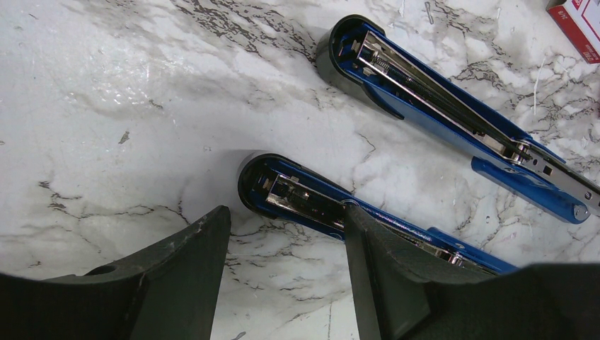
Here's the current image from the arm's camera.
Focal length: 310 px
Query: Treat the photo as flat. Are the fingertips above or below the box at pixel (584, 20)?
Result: below
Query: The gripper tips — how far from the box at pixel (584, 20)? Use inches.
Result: about 9.5 inches
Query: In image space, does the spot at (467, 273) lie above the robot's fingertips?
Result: no
